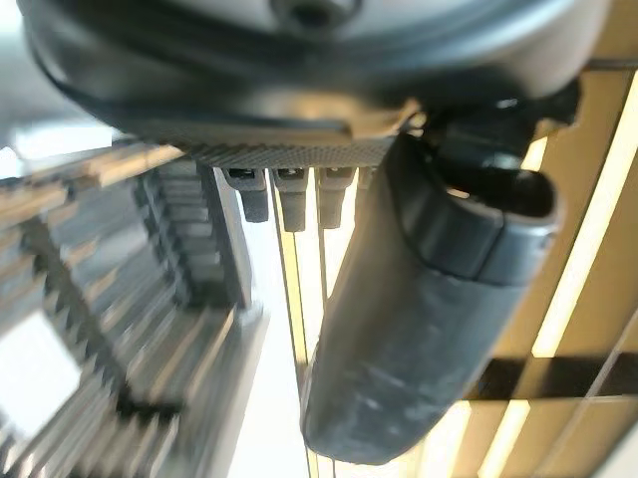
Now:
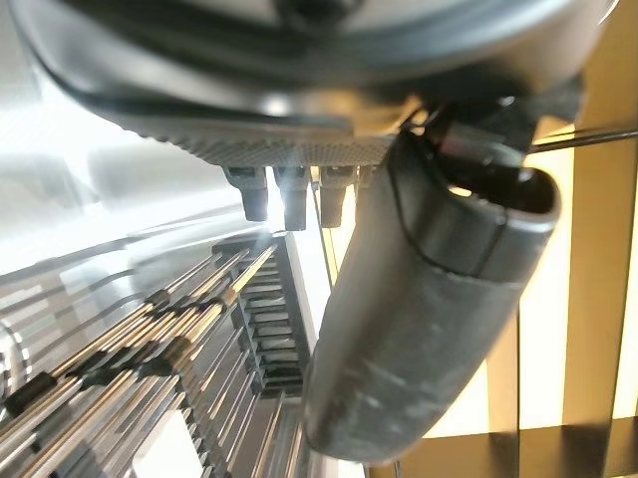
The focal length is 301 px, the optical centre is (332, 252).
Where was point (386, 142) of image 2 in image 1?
on the gripper
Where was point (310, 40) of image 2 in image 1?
on the gripper
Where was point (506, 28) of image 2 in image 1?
on the gripper
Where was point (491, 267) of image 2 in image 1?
on the gripper
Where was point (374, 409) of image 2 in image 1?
on the gripper
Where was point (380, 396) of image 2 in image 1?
on the gripper
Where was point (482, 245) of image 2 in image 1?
on the gripper
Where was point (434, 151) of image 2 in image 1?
on the gripper
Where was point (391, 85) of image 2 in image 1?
on the gripper
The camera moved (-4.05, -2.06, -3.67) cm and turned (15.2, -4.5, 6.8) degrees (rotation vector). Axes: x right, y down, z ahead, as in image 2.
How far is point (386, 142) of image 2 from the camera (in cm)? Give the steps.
Match in image 1: it moves with the camera, so can't triangulate
Depth by eye ~ 7.0 cm
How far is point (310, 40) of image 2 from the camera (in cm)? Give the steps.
Match in image 1: it moves with the camera, so can't triangulate
Depth by eye ~ 4.3 cm
